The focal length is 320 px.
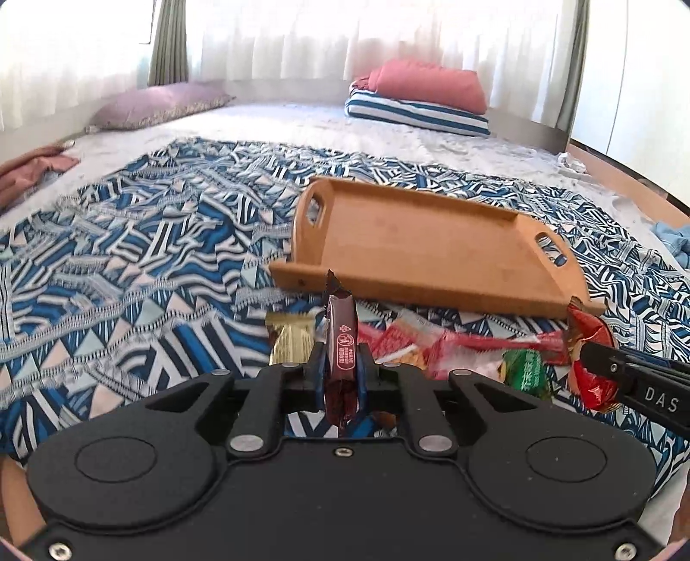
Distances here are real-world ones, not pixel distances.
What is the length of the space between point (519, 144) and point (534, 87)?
47.2cm

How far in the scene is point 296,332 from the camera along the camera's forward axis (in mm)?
238

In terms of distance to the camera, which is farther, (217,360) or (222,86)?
(222,86)

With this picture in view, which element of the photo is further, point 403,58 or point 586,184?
point 403,58

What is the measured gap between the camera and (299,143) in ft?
2.562

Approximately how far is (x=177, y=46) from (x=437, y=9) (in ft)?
4.542

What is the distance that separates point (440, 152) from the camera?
0.894m

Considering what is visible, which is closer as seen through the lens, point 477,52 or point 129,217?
point 129,217

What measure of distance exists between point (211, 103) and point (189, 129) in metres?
0.568

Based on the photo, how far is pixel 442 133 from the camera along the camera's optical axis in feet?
4.002

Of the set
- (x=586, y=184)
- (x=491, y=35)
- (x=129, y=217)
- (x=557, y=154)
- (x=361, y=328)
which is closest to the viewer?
(x=361, y=328)

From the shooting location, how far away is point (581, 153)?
1.249 meters

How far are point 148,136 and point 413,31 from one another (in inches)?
54.18

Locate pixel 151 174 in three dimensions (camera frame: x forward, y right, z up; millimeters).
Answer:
(507, -360, 183)

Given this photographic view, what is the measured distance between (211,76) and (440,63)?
4.122 feet

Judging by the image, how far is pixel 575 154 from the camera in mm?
1304

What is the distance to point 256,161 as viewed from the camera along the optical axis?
1.980 ft

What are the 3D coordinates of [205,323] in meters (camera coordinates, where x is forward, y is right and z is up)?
(0.234, -0.108, -0.040)

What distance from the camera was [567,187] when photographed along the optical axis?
82.2cm

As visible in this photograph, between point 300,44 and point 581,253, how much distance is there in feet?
5.299

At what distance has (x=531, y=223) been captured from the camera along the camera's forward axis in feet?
1.475

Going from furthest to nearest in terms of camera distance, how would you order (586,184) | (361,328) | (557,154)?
(557,154), (586,184), (361,328)

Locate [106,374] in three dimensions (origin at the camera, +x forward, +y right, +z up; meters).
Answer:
(0.181, -0.174, -0.075)
